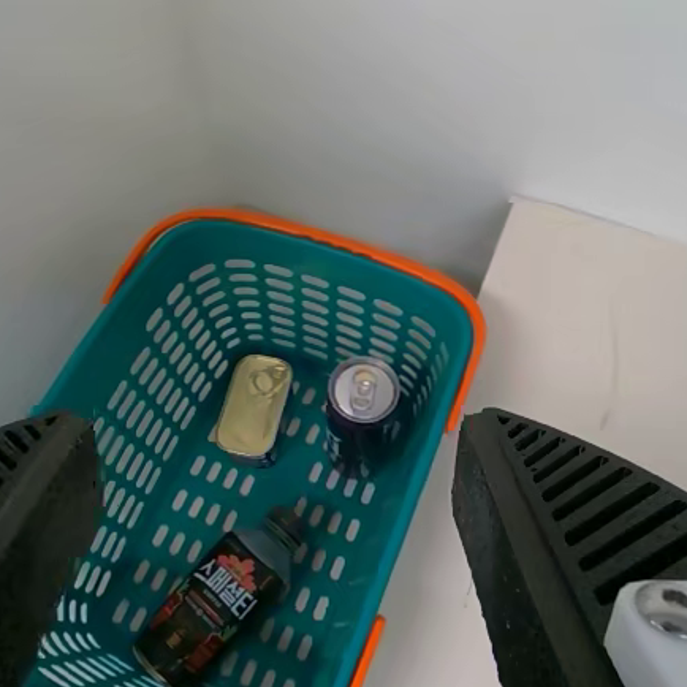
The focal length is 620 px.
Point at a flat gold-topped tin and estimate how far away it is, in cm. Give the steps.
Pixel: (254, 409)
Opposite edges: (236, 454), (272, 356)
Size in the image = sqrt((272 - 236)**2 + (454 - 356)**2) = 104 px
Physical size ~ 10.2 cm
Depth = focal length * physical size / size in the image = 620 * 10.2 / 104 = 60.8 cm
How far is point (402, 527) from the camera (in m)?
0.369
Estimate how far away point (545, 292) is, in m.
0.519
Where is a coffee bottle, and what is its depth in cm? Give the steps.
Pixel: (222, 603)
Opposite edges: (149, 674), (286, 528)
Size in the image = sqrt((286 - 149)**2 + (674 - 528)**2) = 200 px
Physical size ~ 15.1 cm
Depth = focal length * physical size / size in the image = 620 * 15.1 / 200 = 46.8 cm
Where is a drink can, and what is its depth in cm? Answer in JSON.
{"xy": [363, 390], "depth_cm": 47.0}
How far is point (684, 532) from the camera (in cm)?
8.1
